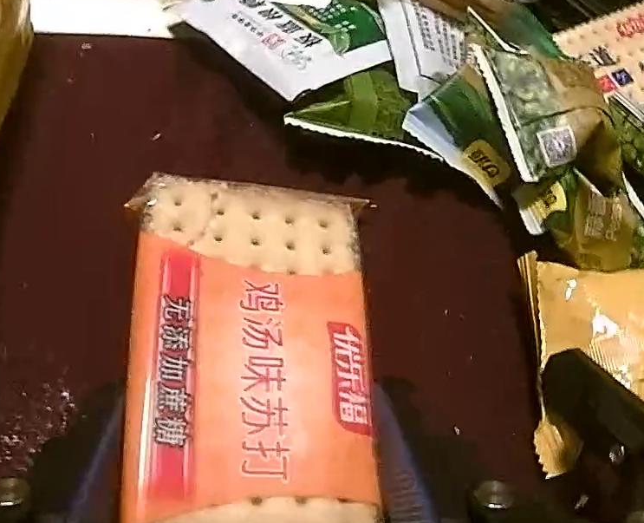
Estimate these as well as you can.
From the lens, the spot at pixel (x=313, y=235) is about 5.4 inches away.
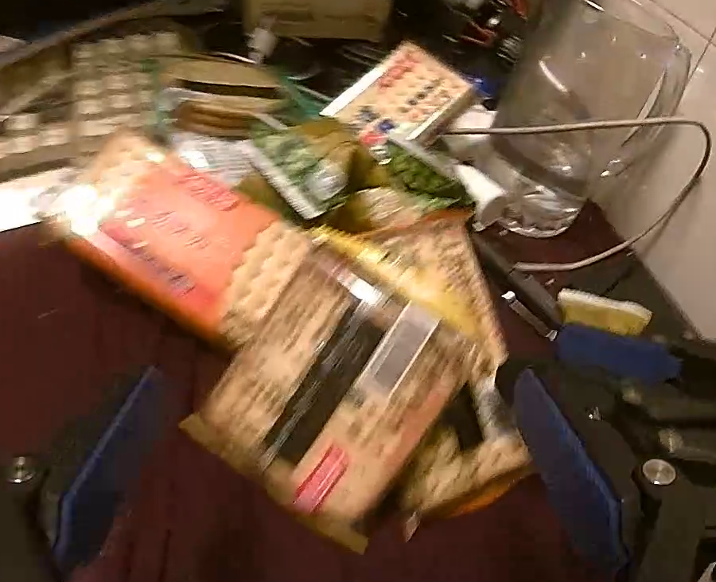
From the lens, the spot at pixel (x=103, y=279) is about 8.0 inches away.
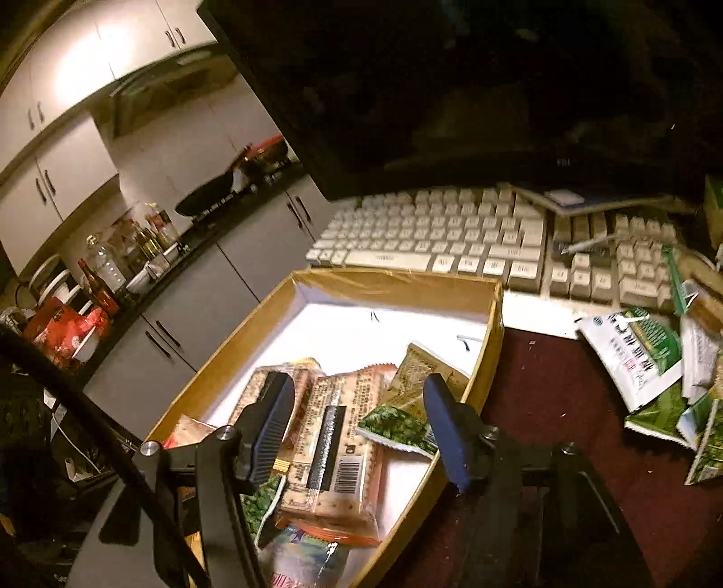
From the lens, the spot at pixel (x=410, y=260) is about 10.0 inches away.
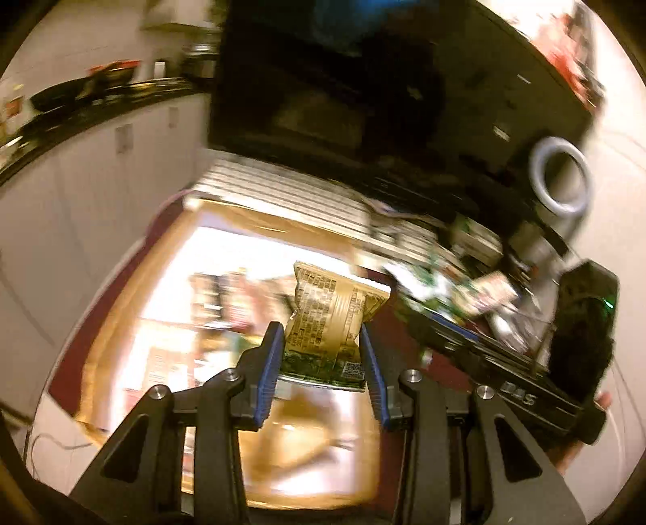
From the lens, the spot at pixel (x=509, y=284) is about 13.6 inches away.
